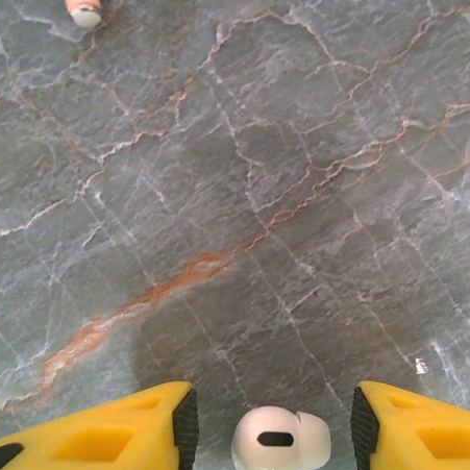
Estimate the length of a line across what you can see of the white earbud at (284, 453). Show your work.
Real span ≈ 2.3 cm
Endpoints: (231, 453), (329, 453)
Span in pixels = 329 − 231 = 98 px
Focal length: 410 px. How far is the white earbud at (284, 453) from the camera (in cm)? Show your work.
Distance from the camera = focal length × real span ÷ span in pixels = 410 × 2.3 ÷ 98 = 9.6 cm
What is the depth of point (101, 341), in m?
0.096
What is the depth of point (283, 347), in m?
0.096
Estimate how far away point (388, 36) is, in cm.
8.5
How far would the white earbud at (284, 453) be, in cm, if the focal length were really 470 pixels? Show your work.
Distance from the camera = focal length × real span ÷ span in pixels = 470 × 2.3 ÷ 98 = 11.0 cm
